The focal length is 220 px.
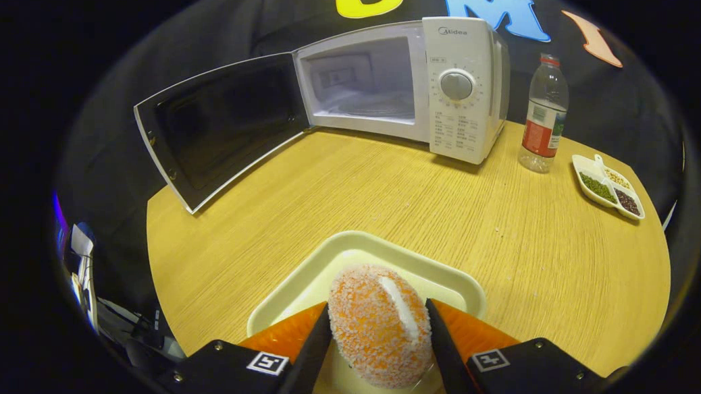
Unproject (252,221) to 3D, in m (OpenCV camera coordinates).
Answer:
(-0.132, 0.034, 0.270)

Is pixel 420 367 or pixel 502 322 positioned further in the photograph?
pixel 502 322

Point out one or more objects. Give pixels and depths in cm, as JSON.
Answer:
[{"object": "pale square plate", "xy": [348, 245], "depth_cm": 19.8}, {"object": "white microwave", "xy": [463, 90], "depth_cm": 19.6}, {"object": "round wooden table", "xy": [483, 238], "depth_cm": 18.0}, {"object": "plastic bottle", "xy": [543, 117], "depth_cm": 18.8}, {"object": "orange sugar-crusted bun", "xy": [379, 326], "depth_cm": 9.5}]

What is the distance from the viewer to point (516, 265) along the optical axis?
0.479ft

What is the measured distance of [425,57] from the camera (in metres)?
0.220

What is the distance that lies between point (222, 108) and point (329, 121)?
0.222 metres

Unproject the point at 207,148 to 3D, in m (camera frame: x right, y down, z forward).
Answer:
(-0.244, -0.099, 0.303)

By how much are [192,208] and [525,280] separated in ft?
1.499

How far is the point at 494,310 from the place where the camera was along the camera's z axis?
12.1 cm

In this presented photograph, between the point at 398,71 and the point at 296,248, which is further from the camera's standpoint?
the point at 398,71

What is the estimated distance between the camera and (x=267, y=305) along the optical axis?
0.150 metres

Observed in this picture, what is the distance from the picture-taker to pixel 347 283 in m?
0.120

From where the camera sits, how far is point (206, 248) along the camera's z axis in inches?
9.76

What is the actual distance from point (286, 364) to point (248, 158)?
1.283 ft

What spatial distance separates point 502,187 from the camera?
0.233 meters

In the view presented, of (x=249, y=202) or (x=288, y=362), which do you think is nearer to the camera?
(x=288, y=362)

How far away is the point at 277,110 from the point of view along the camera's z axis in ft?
1.330

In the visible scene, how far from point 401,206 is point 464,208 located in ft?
0.239
